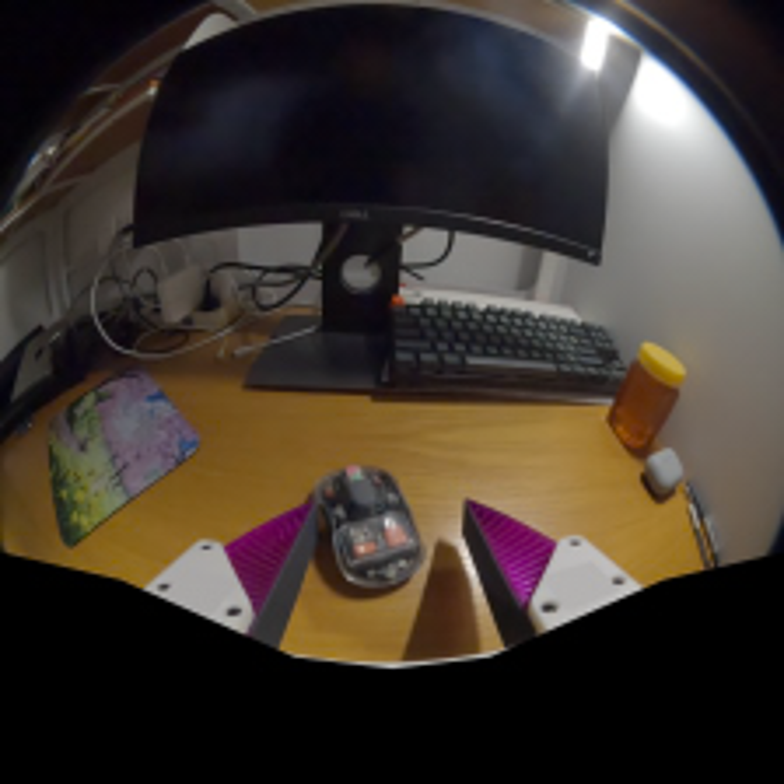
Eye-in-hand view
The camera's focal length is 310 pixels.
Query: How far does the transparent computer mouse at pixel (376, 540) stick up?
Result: 4 cm
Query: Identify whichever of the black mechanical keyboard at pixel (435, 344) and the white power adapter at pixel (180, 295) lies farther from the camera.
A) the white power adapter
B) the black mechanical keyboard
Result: A
